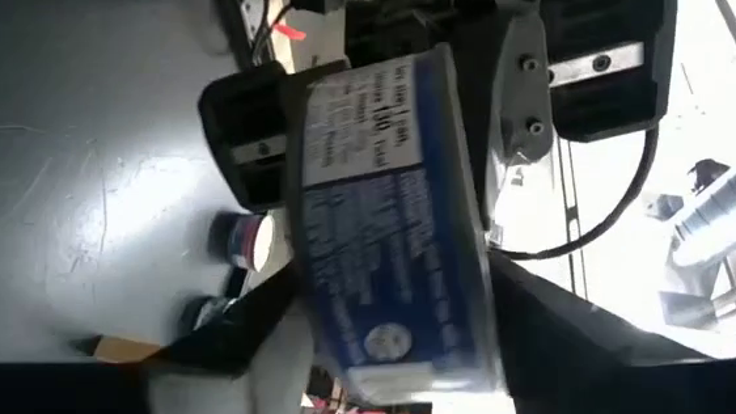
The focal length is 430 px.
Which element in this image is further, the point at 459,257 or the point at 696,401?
the point at 459,257

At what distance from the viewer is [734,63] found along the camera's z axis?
2.809 metres

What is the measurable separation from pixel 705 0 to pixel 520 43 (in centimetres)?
403.7

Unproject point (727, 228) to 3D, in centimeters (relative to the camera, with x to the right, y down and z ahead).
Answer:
(202.2, 12.1, 237.4)

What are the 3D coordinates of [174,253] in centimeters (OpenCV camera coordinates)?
(-21.7, 5.2, 47.7)

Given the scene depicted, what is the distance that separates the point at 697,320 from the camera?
2.710 meters

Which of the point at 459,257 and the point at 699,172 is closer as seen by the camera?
the point at 459,257

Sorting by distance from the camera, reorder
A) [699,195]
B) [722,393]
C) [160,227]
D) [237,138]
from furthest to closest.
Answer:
[699,195] > [160,227] > [237,138] > [722,393]

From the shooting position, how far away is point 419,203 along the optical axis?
0.269ft

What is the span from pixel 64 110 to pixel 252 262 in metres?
0.361

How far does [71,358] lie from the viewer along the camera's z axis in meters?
0.342

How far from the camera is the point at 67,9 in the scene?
286 mm

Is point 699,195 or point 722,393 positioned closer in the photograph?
point 722,393

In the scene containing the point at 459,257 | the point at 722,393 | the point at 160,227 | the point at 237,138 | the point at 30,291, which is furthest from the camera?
the point at 160,227

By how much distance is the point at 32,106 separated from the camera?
0.271 metres

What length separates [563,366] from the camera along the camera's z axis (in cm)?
6.9

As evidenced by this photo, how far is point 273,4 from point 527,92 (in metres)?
0.512

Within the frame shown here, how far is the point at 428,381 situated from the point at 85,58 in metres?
0.340

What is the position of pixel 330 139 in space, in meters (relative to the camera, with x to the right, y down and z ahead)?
(-0.008, -0.015, 0.093)

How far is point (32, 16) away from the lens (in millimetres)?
261

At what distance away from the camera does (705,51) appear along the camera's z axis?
118.47 inches

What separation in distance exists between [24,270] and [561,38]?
1.139ft

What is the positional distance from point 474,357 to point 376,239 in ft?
0.107
